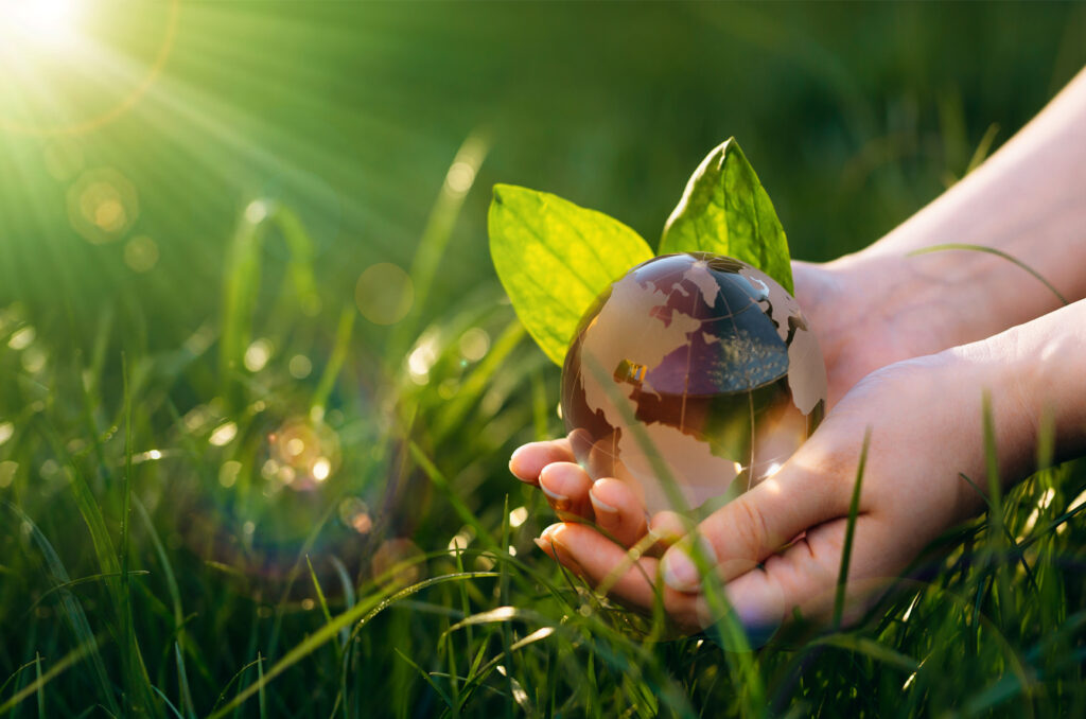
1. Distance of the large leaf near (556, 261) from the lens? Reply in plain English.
In camera coordinates, the large leaf near (556, 261) has a depth of 0.400 meters.
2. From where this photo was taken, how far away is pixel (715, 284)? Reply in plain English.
Along the camera's viewing axis, pixel (715, 284) is 0.351 meters out.
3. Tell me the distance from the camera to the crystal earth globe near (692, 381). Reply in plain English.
The distance from the camera to the crystal earth globe near (692, 381) comes out to 0.345 meters.
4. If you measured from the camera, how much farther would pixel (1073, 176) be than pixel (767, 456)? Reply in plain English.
The depth offset of pixel (1073, 176) relative to pixel (767, 456) is 0.129 meters.
